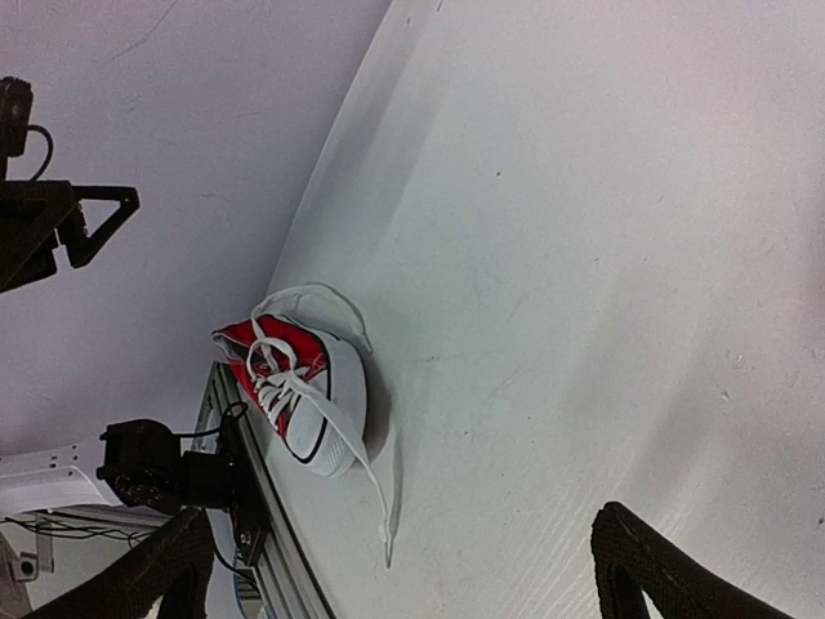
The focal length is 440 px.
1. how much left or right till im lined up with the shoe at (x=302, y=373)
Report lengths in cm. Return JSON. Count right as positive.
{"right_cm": -7.6}
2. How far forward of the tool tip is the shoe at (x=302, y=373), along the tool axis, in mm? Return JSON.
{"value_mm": 204}
